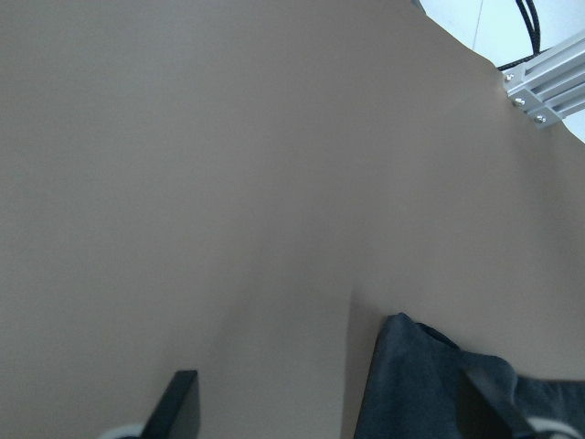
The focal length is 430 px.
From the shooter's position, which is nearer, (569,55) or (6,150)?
(6,150)

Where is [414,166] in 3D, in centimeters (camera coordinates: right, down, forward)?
(9.5, -4.3, 33.4)

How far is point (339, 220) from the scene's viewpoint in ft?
0.957

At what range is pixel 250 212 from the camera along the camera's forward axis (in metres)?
0.263

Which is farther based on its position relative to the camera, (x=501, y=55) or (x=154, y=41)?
(x=501, y=55)

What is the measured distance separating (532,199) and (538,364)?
14.6 centimetres

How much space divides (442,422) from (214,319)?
6.59 inches

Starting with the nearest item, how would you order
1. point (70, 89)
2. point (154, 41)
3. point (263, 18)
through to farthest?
1. point (70, 89)
2. point (154, 41)
3. point (263, 18)

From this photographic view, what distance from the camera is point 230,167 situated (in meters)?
0.264

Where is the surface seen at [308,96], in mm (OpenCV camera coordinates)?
(11, -89, 302)

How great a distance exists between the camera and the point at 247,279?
0.817ft

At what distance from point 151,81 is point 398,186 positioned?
0.614ft

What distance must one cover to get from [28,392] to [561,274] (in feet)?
1.367

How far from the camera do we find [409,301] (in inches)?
11.82

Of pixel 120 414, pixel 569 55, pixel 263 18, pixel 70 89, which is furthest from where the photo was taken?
pixel 569 55

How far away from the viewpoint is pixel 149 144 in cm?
24.5

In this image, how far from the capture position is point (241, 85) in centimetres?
28.0

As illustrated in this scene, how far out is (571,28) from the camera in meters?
0.632

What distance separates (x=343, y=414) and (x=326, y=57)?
9.65 inches

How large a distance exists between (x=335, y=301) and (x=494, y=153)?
0.217 m

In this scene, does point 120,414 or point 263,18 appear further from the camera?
point 263,18

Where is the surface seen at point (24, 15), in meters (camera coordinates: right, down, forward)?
(-0.147, -0.113, 0.230)

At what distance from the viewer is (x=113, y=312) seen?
21.0 centimetres
